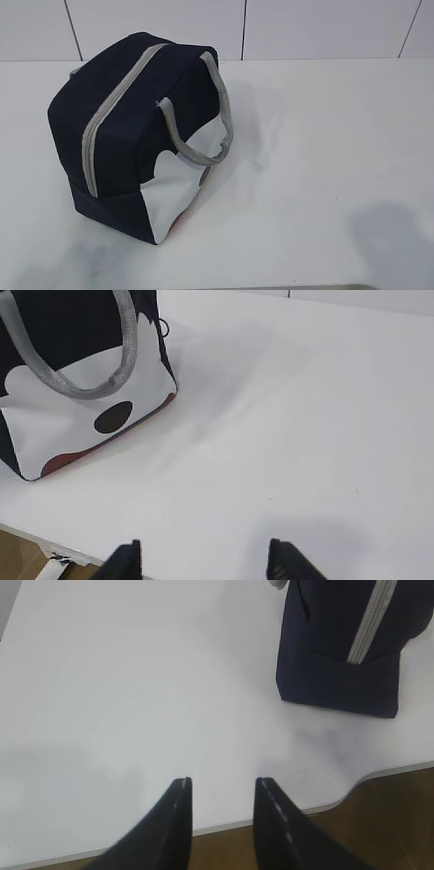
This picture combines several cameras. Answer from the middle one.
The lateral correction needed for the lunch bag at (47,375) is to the left.
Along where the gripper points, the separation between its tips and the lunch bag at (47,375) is 12.5 in.
